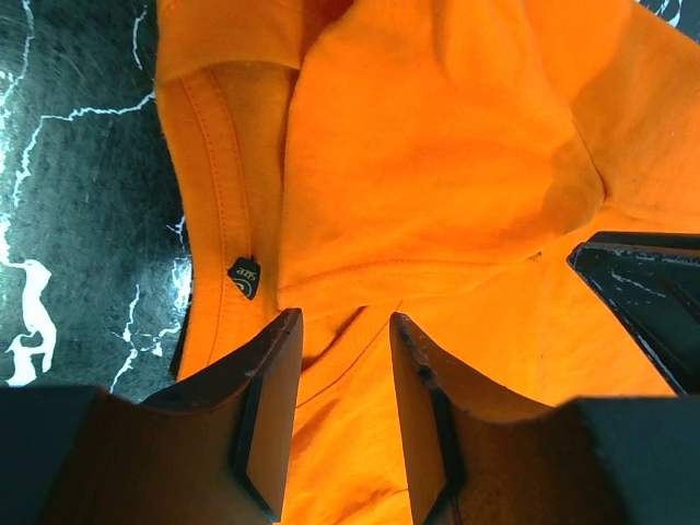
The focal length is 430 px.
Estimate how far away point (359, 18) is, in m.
0.14
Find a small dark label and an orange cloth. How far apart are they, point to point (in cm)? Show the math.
Small dark label: at (244, 273), depth ≈ 16.4 cm
Orange cloth: at (413, 158), depth ≈ 17.3 cm
Difference across the image ≈ 8.1 cm
Depth difference = 17.3 - 16.4 = 0.9 cm
Straight-line distance = √(difference across the image² + depth difference²) = √(8.1² + 0.9²) = 8.1 cm
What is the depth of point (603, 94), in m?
0.20
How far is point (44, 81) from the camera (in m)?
0.12
